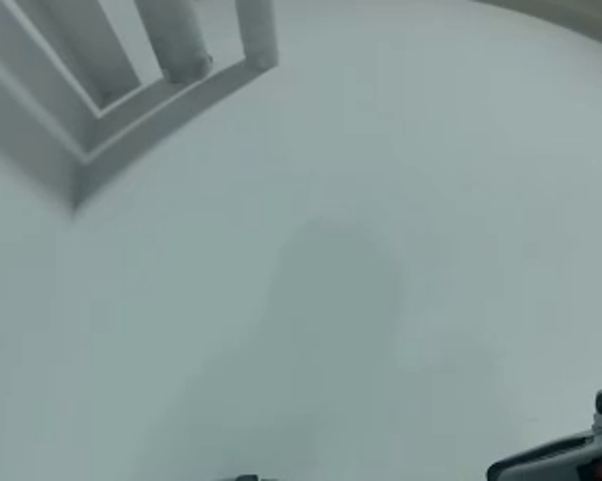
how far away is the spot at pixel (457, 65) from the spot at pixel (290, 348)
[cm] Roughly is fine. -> About 98cm apart.
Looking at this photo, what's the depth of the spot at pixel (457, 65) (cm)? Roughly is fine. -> Maybe 94cm.
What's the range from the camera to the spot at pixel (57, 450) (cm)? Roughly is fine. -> 45cm from the camera.
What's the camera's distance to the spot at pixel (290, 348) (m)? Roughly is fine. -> The camera is 0.57m from the spot at pixel (290, 348).
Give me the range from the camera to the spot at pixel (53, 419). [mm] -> The camera is 486mm from the spot at pixel (53, 419).
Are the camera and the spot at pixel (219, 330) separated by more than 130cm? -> no
